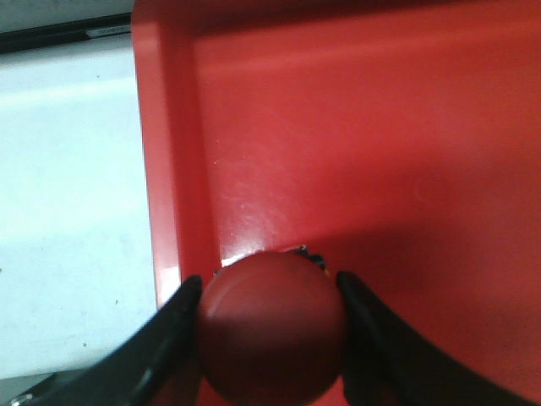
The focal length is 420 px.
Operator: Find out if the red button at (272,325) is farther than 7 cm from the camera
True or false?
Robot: True
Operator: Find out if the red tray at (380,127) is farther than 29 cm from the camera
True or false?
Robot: False
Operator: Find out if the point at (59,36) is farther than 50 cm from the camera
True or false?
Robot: False
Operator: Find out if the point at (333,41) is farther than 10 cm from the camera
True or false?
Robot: True
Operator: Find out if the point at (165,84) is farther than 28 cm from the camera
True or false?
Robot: False
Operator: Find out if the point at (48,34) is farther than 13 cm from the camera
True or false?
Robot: True
